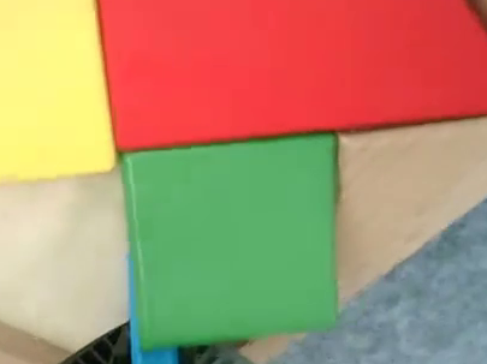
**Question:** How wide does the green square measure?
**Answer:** 3.6 cm

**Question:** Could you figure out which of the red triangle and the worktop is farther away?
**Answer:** the worktop

